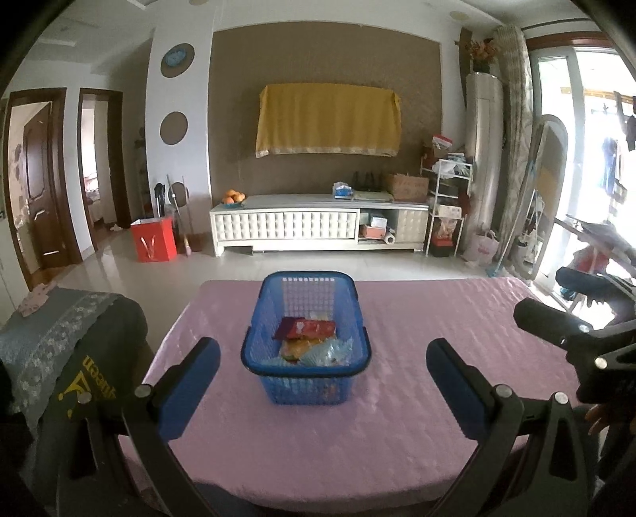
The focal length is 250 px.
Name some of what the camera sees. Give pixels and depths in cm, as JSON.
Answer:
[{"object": "yellow cloth", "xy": [328, 119], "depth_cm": 166.2}, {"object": "white TV cabinet", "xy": [320, 223], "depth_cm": 178.5}, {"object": "red paper bag", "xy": [154, 240], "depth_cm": 164.5}]

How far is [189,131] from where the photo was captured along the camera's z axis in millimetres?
1633

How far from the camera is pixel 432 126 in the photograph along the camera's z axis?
5.725 ft

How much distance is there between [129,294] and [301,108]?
1888 millimetres

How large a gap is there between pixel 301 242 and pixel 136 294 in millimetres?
1302

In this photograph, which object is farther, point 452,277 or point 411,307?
point 452,277

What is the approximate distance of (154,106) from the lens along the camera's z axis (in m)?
1.456

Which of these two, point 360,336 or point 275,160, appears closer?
point 360,336

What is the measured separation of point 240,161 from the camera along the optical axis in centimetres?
184.2

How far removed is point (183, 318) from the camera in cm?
54.4

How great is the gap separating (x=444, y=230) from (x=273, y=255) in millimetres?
1386

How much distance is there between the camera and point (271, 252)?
190.2 centimetres

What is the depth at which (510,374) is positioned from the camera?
0.379m

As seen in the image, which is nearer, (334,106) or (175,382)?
(175,382)

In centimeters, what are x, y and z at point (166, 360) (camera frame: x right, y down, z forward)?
(-33.1, 20.1, 41.6)

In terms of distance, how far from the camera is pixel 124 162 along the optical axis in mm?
2246

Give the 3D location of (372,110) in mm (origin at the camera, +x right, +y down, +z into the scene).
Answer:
(405, -1247, 1633)

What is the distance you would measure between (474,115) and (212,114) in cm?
221.6
